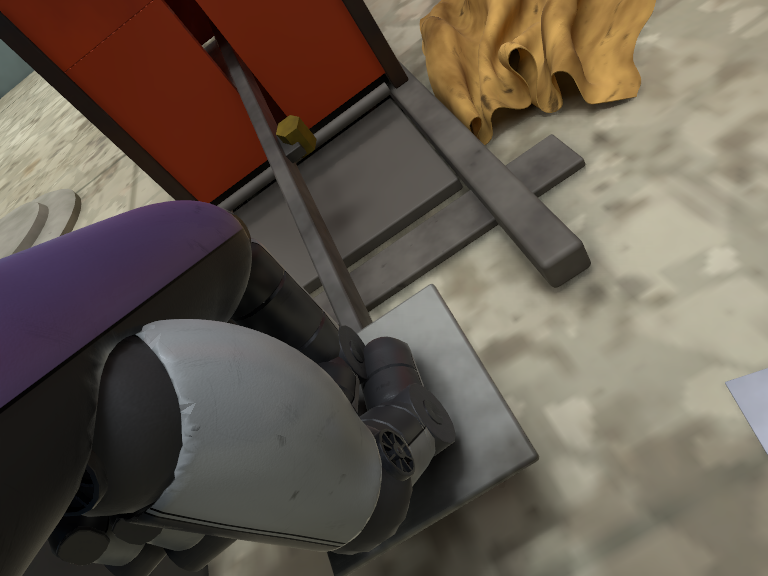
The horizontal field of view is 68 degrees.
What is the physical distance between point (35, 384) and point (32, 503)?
1.9cm

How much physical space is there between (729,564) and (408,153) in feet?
1.241

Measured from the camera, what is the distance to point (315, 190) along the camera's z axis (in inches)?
21.69

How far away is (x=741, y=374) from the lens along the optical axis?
26.7cm

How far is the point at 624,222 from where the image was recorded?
354 mm

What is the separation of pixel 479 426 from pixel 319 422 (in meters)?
0.124

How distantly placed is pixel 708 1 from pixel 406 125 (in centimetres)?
25.7

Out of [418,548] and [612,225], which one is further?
[612,225]

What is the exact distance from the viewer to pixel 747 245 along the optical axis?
11.94 inches

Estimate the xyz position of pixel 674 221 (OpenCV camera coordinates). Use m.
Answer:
(0.171, -0.039, 0.336)

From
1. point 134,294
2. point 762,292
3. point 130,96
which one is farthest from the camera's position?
point 130,96

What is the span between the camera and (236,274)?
7.26 inches

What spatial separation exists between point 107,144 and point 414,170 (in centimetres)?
84.3

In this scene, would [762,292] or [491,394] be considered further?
[762,292]

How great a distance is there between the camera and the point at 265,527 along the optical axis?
14.2cm

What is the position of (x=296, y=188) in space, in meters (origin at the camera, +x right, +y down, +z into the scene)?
(-0.061, -0.069, 0.395)

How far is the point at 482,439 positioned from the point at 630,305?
5.13 inches

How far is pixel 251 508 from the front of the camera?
0.443ft

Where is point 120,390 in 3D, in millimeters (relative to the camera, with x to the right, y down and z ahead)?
(-53, 21, 116)

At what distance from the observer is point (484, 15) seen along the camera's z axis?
1.933ft

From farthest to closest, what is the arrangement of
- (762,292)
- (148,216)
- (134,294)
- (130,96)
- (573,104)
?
(130,96) > (573,104) > (762,292) > (148,216) > (134,294)

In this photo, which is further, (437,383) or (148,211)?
(437,383)

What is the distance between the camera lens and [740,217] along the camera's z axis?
12.41 inches
